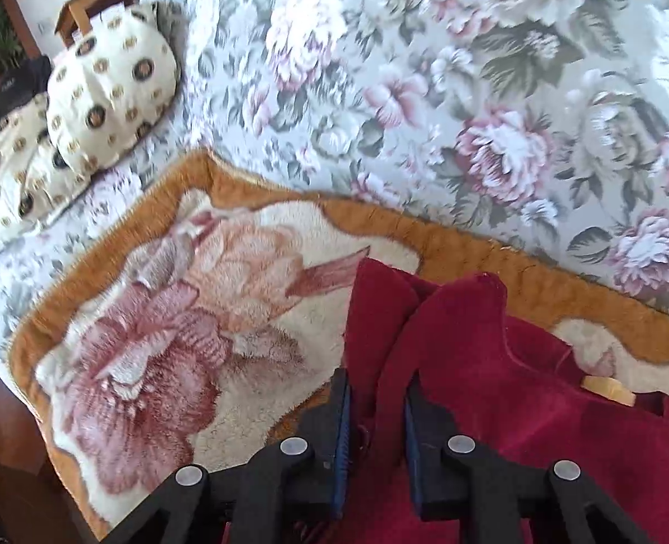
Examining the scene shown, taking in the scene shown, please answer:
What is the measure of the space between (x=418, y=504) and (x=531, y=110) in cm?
26.9

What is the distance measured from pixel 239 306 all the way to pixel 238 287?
24 mm

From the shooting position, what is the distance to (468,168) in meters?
0.272

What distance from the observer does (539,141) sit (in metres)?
0.219

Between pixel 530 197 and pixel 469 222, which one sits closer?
pixel 530 197

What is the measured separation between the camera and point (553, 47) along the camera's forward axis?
18.0cm

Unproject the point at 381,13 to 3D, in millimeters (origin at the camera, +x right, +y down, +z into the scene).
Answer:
(38, -250, 260)

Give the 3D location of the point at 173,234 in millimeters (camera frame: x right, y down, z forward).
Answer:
(-224, -54, 441)

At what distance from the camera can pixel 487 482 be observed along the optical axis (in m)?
0.057

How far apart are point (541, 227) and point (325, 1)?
12.53 inches

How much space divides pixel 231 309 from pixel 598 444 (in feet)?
1.049

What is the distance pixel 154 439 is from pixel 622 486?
1.171ft

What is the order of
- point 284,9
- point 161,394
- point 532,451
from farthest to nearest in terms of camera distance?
point 284,9, point 161,394, point 532,451

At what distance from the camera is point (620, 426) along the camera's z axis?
13.8 cm

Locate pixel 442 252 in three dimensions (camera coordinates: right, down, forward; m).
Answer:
(0.099, -0.018, 0.306)

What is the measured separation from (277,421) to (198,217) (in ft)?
1.110

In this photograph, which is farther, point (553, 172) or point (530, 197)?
point (530, 197)

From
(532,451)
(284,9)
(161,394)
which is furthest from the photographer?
(284,9)

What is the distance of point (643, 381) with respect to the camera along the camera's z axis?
0.173 metres

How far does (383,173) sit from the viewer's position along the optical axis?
0.339m

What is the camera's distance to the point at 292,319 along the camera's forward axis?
29.8 centimetres

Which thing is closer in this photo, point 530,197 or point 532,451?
point 532,451

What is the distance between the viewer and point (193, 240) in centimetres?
40.5
